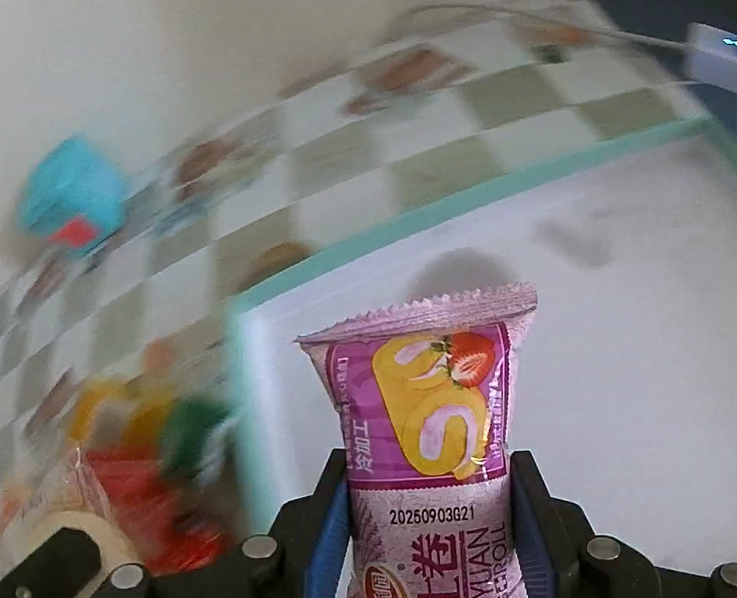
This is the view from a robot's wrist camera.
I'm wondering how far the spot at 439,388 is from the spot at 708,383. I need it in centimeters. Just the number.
14.8

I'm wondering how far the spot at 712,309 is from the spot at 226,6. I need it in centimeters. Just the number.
40.4

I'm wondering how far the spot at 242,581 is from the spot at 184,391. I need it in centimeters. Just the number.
21.9

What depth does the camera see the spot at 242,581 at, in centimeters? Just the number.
6.3

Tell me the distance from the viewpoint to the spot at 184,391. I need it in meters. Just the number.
0.262

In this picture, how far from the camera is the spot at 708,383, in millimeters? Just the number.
159

